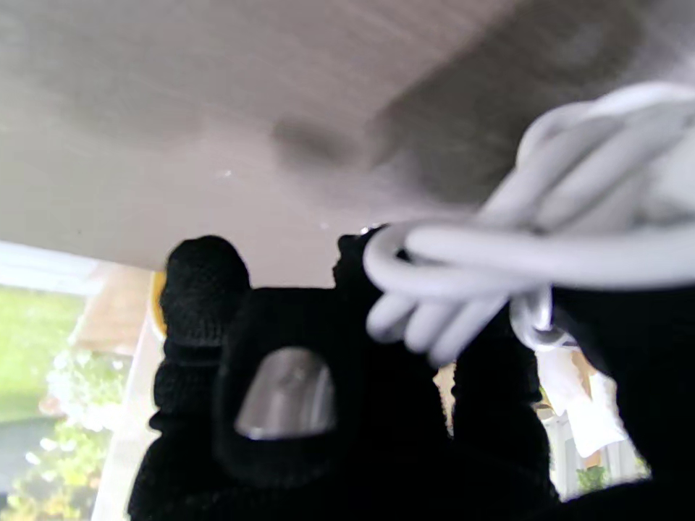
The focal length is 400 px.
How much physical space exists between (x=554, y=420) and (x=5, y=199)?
702 mm

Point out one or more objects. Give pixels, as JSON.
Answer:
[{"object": "white cable", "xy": [537, 239]}]

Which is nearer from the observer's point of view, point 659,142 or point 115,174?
point 659,142

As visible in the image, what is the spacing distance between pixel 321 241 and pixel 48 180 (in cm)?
10.6

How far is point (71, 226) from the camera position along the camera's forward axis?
21.2cm

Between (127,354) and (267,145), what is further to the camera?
(127,354)

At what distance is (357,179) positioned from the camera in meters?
0.114

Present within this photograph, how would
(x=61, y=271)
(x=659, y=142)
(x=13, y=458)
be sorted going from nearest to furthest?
(x=659, y=142)
(x=13, y=458)
(x=61, y=271)

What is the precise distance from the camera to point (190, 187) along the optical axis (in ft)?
0.445

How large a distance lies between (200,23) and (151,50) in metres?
0.014

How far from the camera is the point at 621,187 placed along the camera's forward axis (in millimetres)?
62

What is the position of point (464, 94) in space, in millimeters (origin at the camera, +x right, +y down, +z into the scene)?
(22, -31, 73)

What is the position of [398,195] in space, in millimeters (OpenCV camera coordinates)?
(16, -20, 120)

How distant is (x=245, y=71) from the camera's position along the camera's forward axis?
0.075 m

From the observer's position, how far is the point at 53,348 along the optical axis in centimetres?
32.7

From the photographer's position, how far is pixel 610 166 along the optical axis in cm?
6.3

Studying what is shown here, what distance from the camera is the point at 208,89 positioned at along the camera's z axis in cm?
8.2

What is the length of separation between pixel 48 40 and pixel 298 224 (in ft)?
0.313
